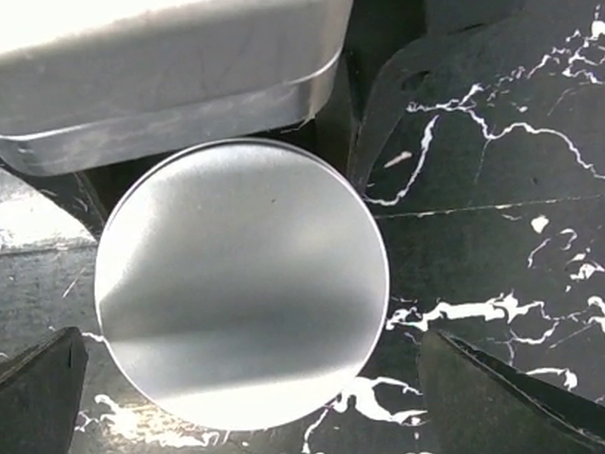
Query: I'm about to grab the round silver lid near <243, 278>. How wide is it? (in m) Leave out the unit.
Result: 0.082
